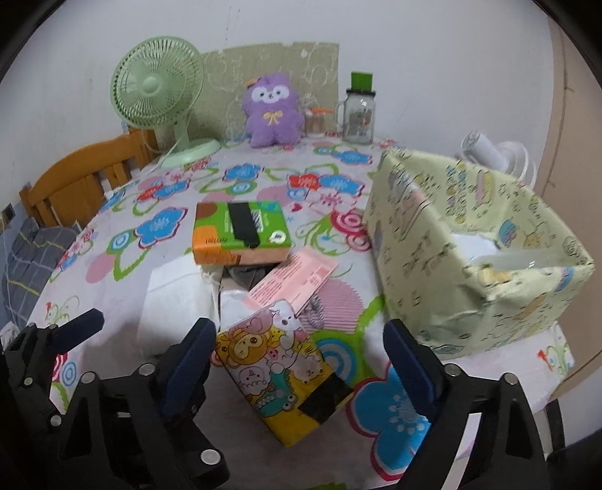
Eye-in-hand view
Pushing the yellow cartoon tissue pack to the pink packet moves it, in depth from the camera, farther
the depth move for the pale yellow basket located at column 489, row 271 to reach the pink packet, relative to the camera, is farther
Since the pale yellow basket located at column 489, row 271 won't move, the pink packet must go to the right in the image to meet it.
